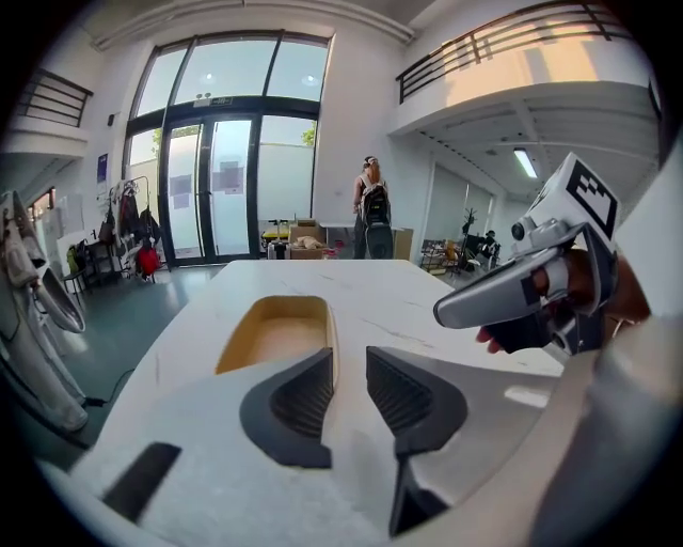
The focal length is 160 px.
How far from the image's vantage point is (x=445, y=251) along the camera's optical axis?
3628 millimetres

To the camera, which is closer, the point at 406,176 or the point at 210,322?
the point at 210,322

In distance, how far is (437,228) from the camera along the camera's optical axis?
11.232 ft

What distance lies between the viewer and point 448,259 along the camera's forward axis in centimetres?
366.5

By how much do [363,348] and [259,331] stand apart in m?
0.162

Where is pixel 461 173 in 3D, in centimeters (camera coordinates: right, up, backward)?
(277.9, 236.3, -300.7)

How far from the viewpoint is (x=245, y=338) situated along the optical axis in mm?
186

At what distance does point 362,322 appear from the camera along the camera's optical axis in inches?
11.73

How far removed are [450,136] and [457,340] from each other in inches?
143.41

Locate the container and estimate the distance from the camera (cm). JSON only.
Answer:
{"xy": [275, 334], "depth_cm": 22.6}

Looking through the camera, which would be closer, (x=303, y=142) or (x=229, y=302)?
(x=229, y=302)

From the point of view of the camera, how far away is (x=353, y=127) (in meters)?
2.087

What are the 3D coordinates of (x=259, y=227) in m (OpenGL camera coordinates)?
(-1.420, 0.756, -2.456)

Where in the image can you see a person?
[374, 219]

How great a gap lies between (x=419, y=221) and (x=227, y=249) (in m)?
3.738

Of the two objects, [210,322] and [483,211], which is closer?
[210,322]

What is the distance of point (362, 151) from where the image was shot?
227.9cm

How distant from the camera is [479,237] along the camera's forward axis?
11.529ft

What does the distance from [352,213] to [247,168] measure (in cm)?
187.9
